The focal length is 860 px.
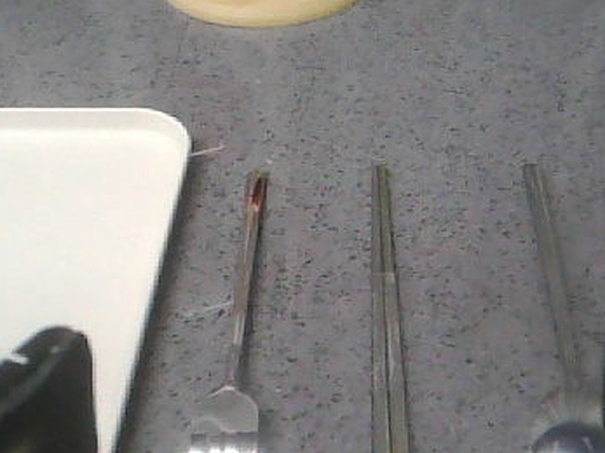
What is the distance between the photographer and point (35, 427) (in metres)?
0.098

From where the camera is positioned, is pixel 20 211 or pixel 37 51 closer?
pixel 20 211

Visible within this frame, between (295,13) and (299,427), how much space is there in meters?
0.292

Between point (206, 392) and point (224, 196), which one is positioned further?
point (224, 196)

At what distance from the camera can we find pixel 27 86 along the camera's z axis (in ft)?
1.629

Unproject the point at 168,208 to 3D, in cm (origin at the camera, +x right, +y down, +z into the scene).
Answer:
(-6.1, -0.9, 39.7)

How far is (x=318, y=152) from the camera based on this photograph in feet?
1.448

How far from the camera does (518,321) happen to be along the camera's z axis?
356 millimetres

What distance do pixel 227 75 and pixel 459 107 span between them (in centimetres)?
13.5

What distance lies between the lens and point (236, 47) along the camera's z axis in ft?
1.694

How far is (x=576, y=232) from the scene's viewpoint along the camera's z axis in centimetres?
39.1

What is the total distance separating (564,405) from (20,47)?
1.245 feet

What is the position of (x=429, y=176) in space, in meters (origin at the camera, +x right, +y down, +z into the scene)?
(0.063, -0.025, 0.424)

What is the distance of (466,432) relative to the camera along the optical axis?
1.055ft

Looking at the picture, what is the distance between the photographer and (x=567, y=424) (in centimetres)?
32.1

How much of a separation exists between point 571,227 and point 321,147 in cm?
13.2

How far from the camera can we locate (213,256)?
391mm

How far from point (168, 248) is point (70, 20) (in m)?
0.225

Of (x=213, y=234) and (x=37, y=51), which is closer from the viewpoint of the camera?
(x=213, y=234)

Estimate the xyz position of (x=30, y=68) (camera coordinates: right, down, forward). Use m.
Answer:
(-0.161, -0.094, 0.510)

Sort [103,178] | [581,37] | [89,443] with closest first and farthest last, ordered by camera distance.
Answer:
1. [89,443]
2. [103,178]
3. [581,37]

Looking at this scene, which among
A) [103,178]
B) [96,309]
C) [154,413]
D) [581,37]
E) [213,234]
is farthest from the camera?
[581,37]

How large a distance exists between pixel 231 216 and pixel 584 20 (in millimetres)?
269
